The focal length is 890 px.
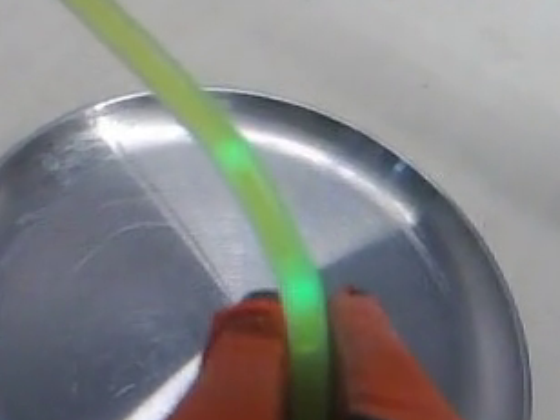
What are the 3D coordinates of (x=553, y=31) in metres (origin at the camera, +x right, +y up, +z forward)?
(0.204, 0.133, 0.656)

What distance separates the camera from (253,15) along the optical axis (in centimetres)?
57.3

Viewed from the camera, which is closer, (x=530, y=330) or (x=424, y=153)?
(x=530, y=330)

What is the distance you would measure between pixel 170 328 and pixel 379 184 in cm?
15.2

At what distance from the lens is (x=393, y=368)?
0.095m

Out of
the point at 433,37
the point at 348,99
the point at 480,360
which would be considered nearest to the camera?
the point at 480,360

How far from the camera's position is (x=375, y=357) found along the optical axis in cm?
9.7

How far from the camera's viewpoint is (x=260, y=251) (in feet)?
1.488

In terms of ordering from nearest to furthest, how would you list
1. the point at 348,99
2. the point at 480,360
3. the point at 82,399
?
the point at 82,399
the point at 480,360
the point at 348,99

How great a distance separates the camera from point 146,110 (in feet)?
1.566

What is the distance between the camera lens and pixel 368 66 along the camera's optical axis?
57.2 centimetres

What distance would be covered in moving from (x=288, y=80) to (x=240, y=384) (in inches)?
18.12

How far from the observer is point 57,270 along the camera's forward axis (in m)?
0.415

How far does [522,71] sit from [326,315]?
542mm

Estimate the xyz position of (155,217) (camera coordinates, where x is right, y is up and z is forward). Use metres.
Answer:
(-0.062, -0.003, 0.448)

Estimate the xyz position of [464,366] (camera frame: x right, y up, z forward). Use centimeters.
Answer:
(8.8, -7.4, 43.9)

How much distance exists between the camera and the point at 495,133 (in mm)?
563

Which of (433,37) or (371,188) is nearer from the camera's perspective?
(371,188)

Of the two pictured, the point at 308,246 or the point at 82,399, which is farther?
the point at 308,246

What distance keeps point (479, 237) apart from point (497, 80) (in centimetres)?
15.7

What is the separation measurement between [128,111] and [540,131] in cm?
27.0

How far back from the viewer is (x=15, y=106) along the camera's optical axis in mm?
471

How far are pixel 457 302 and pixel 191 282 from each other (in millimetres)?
136
